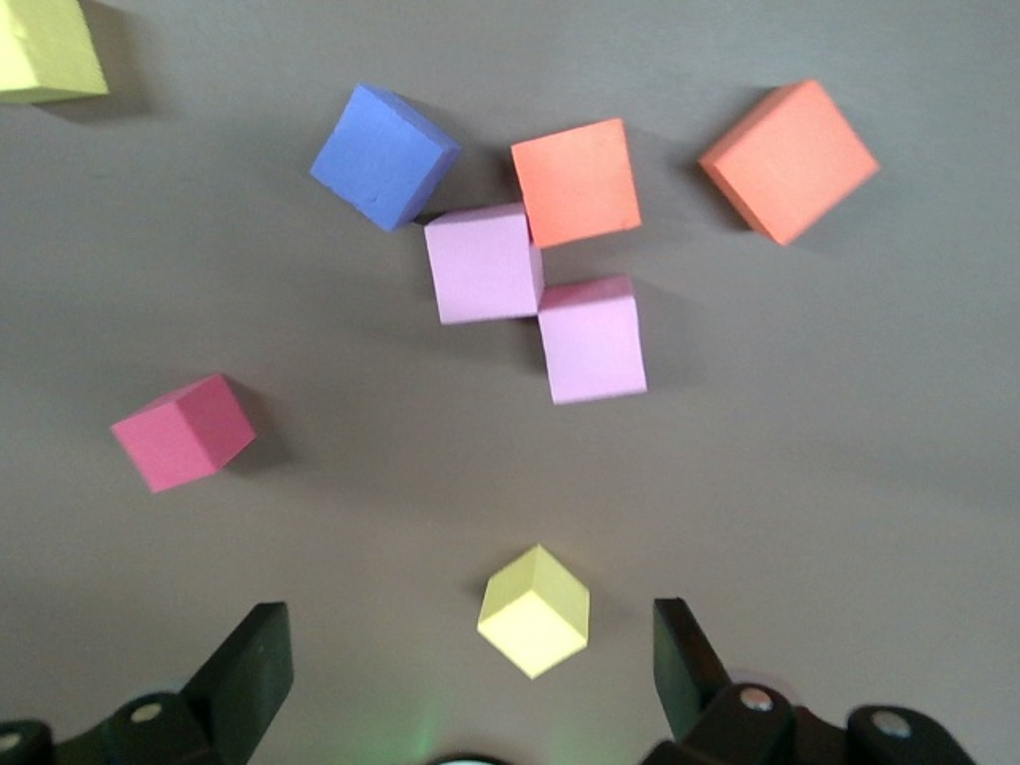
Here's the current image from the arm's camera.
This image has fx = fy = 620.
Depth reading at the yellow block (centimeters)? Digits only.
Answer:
46.3
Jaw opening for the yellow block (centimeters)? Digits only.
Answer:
8.9
